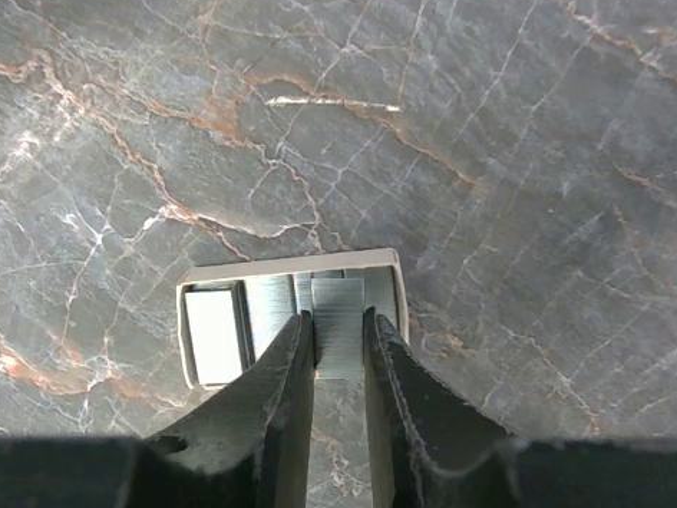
### Along the viewing direction, how far away is the point at (49, 114) (meters)? A rough figure will do.
0.16 meters

### What is the distance between the point at (49, 114) and the point at (436, 233), measured point to point (meters)? A rough figure will do.
0.10 meters

### Camera-to-point at (3, 2) range (meters)? A rough figure will do.
0.15 meters

### Need depth of the point at (306, 226) from the camera. Answer in meters. A rough figure will do.
0.16 meters

### depth from camera for the point at (638, 135)
Answer in meters. A rough figure will do.
0.16 meters

